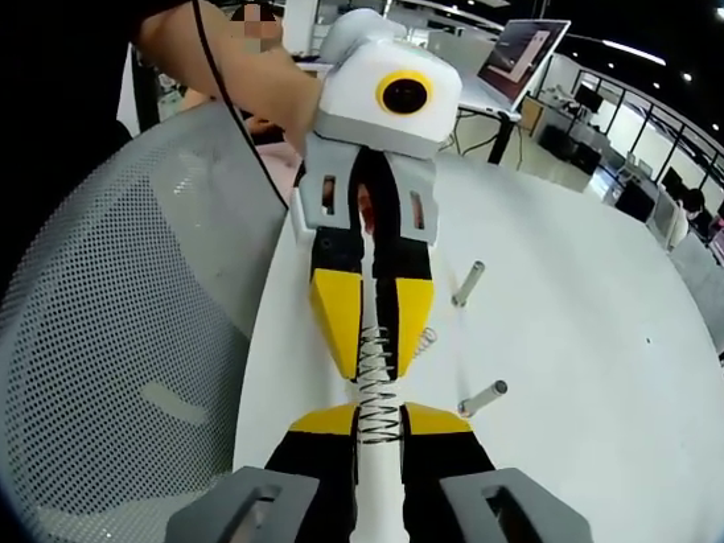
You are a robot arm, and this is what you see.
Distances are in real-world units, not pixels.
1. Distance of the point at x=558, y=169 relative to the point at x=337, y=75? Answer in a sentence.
The distance is about 457.5 cm.
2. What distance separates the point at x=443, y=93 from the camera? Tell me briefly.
Somewhere near 11.5 cm.
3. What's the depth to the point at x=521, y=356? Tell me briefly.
Around 24.7 cm.
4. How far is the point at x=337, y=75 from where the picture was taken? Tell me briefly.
Somewhere near 11.4 cm.
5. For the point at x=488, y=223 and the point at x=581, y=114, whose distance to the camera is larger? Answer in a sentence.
The more distant is the point at x=581, y=114.
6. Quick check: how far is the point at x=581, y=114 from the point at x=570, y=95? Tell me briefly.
About 63.6 cm, straight-line.
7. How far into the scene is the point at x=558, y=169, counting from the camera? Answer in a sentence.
The point at x=558, y=169 sits about 327.9 cm away.
